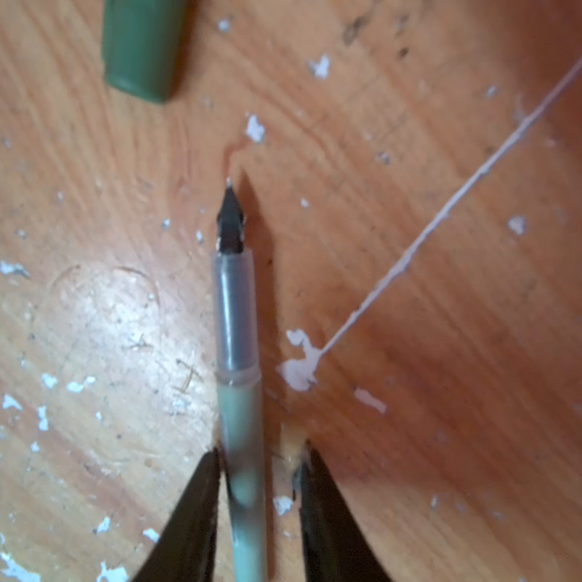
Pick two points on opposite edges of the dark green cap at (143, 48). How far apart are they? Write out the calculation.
True span ~ 1.5 cm
Edge pixels: (101, 46), (177, 51)
Span in the image = sqrt((177 - 101)**2 + (51 - 46)**2) = 76 px
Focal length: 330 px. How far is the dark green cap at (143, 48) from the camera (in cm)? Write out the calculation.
Depth = focal length * true span / span in the image = 330 * 1.5 / 76 = 6.5 cm
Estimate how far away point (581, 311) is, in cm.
7.7
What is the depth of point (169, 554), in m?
0.06
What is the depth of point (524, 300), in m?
0.08
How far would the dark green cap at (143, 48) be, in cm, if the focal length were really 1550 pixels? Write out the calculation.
Depth = focal length * true span / span in the image = 1550 * 1.5 / 76 = 30.6 cm
